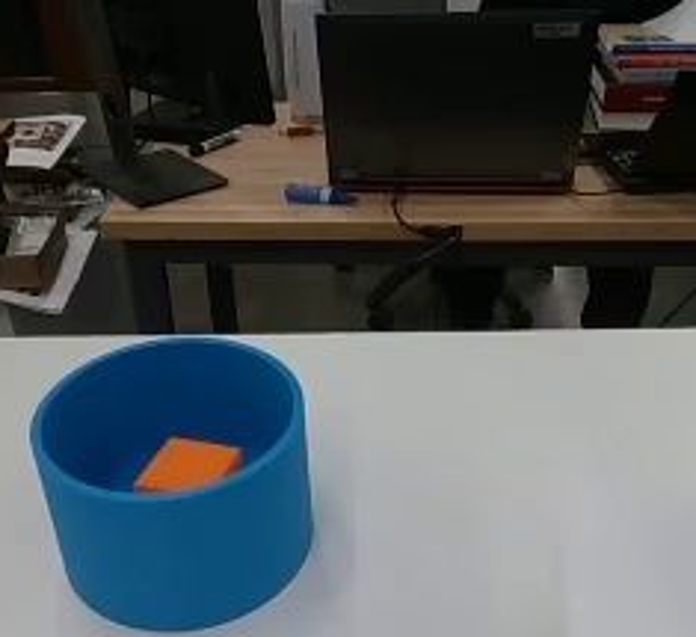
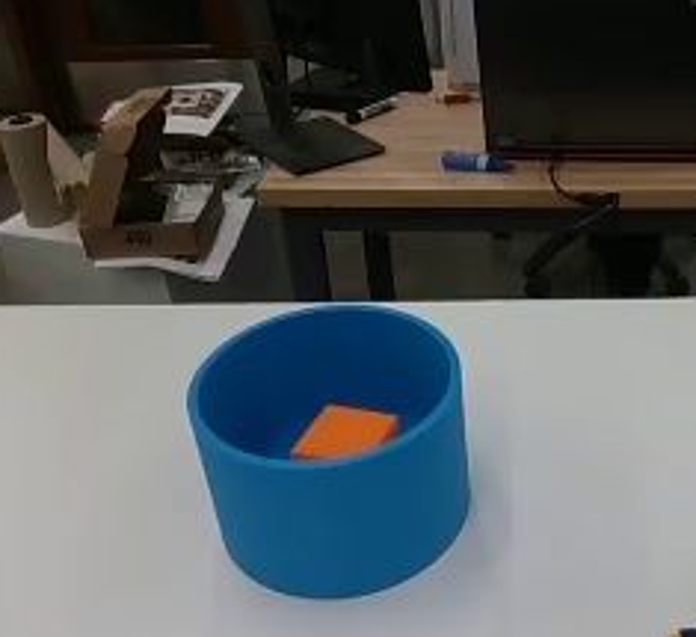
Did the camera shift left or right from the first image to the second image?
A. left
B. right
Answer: A
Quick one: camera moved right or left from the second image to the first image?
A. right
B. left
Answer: A
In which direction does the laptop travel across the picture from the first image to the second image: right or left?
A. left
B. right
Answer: B
